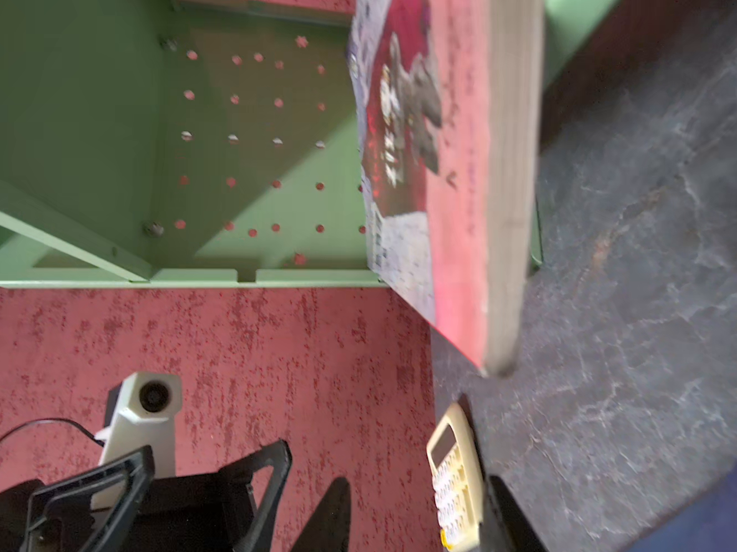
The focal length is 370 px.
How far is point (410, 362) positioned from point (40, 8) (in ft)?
1.808

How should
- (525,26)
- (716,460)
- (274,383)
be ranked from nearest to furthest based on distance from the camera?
(525,26), (716,460), (274,383)

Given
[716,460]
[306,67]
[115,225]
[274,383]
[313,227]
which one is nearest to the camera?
[716,460]

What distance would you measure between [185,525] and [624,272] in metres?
0.303

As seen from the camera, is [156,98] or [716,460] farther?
[156,98]

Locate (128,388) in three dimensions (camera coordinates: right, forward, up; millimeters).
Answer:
(-164, 277, -74)

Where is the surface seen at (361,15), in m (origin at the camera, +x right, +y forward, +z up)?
(-0.002, 0.187, 0.118)

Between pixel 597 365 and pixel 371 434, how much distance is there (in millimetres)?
439

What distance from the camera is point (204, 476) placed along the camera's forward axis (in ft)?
0.881

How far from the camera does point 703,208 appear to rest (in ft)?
0.484

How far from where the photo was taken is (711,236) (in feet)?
0.472

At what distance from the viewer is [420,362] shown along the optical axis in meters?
0.625

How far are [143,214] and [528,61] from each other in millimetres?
256

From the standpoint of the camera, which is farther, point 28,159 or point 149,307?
point 149,307

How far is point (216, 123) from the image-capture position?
281mm

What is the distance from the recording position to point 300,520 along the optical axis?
54.7cm

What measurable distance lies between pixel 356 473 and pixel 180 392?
36.3 centimetres

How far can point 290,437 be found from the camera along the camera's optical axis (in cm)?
57.4

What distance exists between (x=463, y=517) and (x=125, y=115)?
42.1 cm

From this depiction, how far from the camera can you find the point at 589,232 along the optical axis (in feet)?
0.724

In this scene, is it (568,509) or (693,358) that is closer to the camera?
(693,358)

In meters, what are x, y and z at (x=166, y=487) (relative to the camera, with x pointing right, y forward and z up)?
(-0.128, 0.252, -0.127)

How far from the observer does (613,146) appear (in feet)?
0.659
